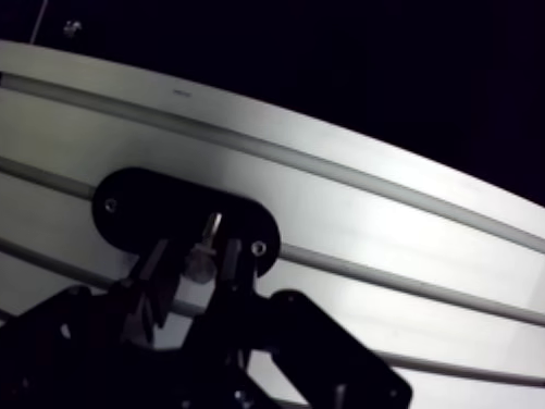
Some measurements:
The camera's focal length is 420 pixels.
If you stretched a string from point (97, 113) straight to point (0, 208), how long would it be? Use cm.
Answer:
8.8 centimeters
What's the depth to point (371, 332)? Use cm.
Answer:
24.0 centimeters
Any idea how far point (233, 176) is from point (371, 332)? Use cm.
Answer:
12.4 centimeters
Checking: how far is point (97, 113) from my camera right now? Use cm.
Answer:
21.3 centimeters
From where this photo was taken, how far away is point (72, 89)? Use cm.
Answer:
21.4 centimeters
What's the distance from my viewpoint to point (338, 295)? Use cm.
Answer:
23.5 centimeters
